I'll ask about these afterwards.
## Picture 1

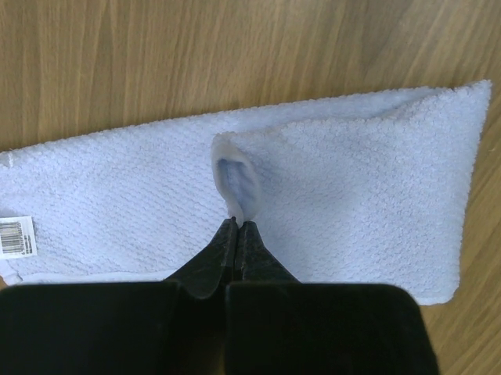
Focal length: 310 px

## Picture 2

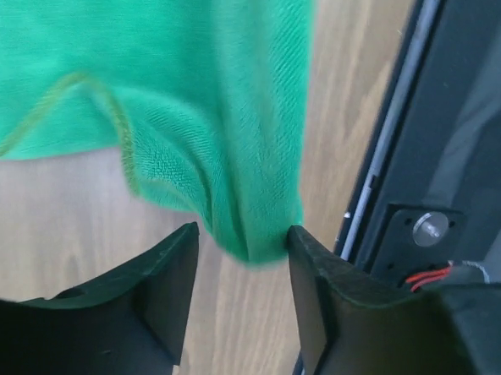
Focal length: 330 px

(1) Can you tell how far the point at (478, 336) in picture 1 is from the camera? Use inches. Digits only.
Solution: 8.8
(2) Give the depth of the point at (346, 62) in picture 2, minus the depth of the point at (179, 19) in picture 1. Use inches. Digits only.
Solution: 1.1
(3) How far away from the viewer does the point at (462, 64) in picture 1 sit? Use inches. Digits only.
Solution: 6.1
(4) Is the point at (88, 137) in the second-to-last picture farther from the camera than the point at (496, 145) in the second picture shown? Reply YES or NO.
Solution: NO
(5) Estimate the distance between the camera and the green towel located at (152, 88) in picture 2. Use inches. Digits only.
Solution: 6.8
